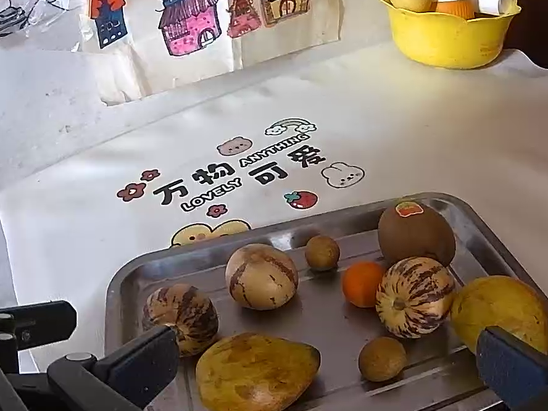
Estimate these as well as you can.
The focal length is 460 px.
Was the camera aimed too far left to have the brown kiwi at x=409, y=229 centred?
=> yes
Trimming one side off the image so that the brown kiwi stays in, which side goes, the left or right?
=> left
